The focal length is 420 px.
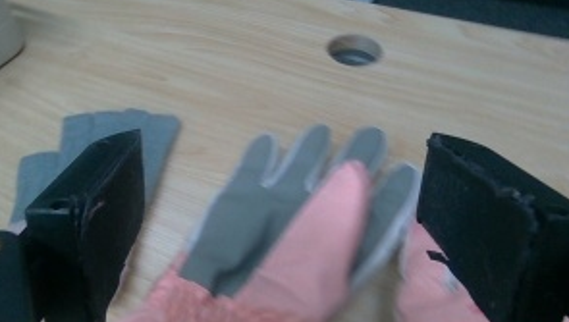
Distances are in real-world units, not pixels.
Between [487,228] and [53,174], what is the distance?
290 millimetres

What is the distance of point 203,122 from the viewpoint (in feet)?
1.085

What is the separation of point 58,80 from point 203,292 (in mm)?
269

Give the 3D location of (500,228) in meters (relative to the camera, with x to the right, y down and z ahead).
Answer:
(0.037, 0.011, 0.076)

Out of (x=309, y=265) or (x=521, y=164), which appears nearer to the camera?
(x=309, y=265)

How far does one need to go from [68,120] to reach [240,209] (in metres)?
0.180

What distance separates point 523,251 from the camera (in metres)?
0.071

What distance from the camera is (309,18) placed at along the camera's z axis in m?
0.428

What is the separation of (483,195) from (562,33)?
1671 mm

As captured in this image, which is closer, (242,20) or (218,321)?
(218,321)

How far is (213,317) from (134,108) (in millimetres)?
204

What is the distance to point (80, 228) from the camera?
2.51 inches

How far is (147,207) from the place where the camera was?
279mm

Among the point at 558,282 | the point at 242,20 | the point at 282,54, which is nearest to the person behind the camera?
the point at 558,282

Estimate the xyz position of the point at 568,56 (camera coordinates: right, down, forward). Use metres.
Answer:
(0.246, -0.092, 0.389)

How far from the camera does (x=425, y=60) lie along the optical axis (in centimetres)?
38.4

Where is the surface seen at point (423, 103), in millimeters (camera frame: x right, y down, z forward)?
(110, -47, 349)

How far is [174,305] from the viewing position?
0.646 feet

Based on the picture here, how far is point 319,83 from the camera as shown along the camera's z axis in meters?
0.362

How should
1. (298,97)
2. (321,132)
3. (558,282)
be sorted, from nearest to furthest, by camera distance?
(558,282)
(321,132)
(298,97)

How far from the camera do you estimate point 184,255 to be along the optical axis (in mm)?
227

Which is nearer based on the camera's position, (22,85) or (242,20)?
(22,85)

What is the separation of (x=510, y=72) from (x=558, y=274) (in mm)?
350
